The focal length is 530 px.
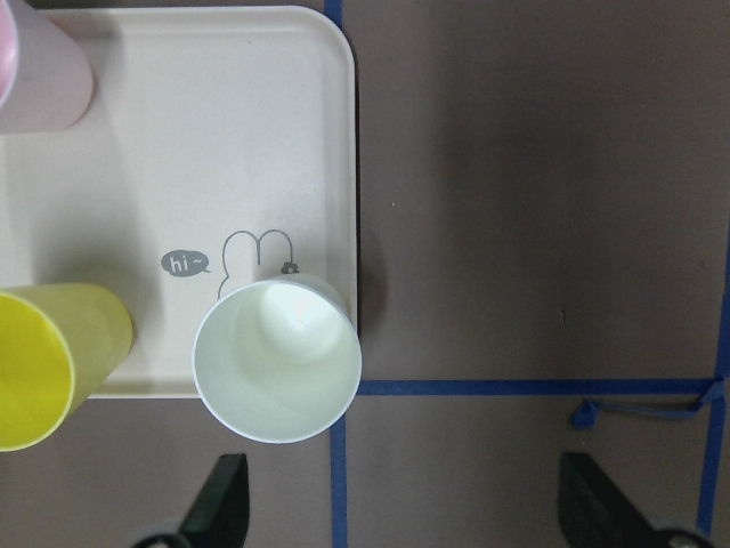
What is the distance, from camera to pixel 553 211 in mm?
313

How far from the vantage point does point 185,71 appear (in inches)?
11.78

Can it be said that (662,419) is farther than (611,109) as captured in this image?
Yes

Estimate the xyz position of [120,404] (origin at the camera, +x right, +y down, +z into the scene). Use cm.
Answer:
(-15.6, 8.1, 33.3)

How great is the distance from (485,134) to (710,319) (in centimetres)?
17.9

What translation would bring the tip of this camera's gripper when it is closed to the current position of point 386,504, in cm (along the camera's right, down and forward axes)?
(-0.1, 9.0, 18.3)

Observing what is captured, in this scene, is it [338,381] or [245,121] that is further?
[245,121]

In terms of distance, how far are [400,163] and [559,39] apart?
0.367ft

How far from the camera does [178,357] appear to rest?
1.074ft

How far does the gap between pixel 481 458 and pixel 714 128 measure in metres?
0.24

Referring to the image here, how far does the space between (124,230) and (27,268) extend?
0.211 ft

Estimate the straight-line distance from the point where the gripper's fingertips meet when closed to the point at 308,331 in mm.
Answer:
172

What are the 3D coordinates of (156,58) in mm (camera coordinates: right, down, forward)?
(-119, -123, 298)

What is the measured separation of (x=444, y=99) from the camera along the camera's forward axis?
303mm

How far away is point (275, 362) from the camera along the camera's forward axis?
320 millimetres

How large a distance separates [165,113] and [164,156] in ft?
0.08

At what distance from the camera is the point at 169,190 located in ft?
1.02

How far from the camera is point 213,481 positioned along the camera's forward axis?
0.422 feet

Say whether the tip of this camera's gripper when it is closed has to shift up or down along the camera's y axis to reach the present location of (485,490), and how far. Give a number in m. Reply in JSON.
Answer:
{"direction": "down", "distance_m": 0.081}

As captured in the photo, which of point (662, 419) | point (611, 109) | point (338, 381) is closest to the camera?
point (338, 381)

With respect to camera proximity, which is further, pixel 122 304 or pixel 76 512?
pixel 76 512

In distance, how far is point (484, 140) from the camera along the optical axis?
30.6 centimetres

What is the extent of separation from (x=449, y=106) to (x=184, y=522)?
257mm

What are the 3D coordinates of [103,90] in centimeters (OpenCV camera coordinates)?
(-15.1, -10.6, 30.1)

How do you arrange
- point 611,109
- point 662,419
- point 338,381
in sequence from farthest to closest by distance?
point 662,419
point 611,109
point 338,381

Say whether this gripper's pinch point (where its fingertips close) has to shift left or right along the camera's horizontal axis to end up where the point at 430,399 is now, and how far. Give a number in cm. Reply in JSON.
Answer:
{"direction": "right", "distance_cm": 2.7}

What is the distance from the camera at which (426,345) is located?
327mm
